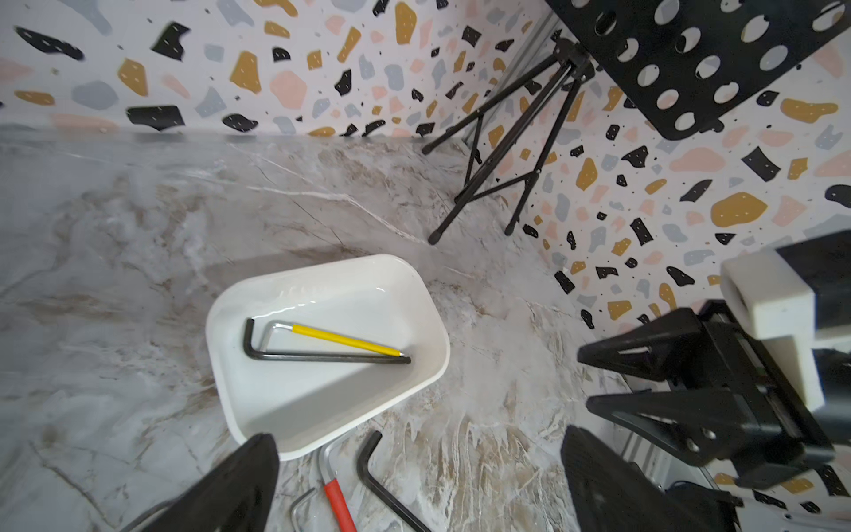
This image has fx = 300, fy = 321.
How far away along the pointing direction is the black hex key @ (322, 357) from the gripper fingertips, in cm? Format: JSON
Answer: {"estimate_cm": 20.8}
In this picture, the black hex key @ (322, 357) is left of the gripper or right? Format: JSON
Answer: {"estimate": "left"}
